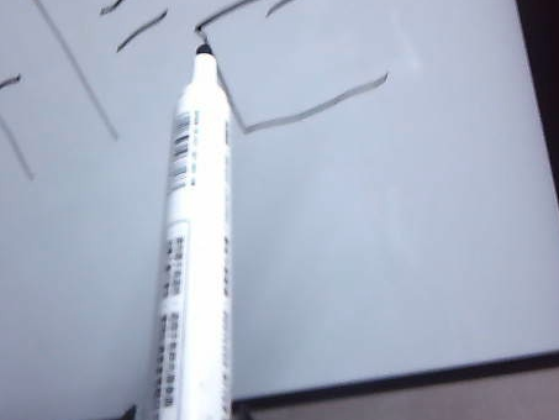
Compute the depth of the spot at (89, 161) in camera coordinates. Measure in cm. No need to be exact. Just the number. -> 38
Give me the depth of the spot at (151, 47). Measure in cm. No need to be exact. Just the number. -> 33
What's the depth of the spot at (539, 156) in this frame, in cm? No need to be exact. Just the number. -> 34
